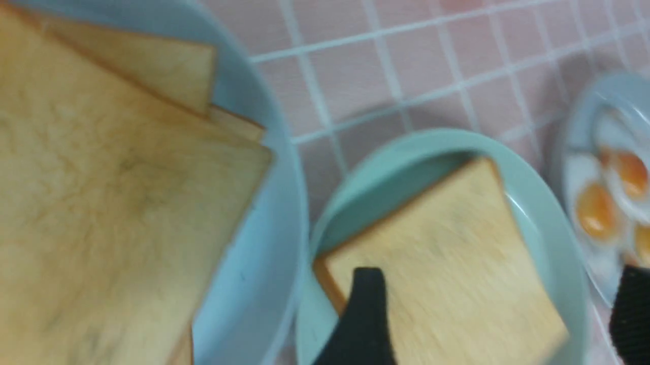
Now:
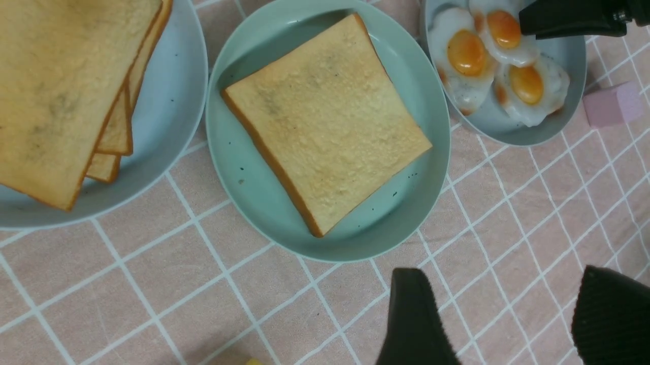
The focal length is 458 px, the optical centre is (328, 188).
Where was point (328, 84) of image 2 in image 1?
[454, 253]
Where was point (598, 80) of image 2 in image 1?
out of view
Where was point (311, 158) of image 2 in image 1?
[430, 364]
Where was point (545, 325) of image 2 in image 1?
out of view
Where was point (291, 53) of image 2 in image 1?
[411, 208]
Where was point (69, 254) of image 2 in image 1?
out of view
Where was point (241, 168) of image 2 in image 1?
out of view
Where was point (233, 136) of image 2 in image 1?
[321, 326]
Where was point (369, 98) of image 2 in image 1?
[501, 270]
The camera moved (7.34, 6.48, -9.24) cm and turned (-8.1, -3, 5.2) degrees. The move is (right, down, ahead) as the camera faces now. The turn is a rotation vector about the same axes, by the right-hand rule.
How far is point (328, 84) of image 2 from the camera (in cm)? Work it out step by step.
Match in image 1: (454, 253)
Lens distortion: small
With the camera's turn undone = (454, 253) rotated by (8.1, 3, -5.2) degrees = (482, 176)
Parallax in x = 482 − 328 = 154 px
Pixels from centre = 482 − 328 = 154 px
Depth = (focal length × move right − pixels from centre × move ahead) / parallax = (458 × 7.34 − 154 × (-9.24)) / 154 = (3361.72 − (-1422.96)) / 154 = 4784.68 / 154 = 31.1 cm
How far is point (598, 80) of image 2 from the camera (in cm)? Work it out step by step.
Match in image 1: out of view, so can't triangulate
Estimated depth ≈ 47.9 cm
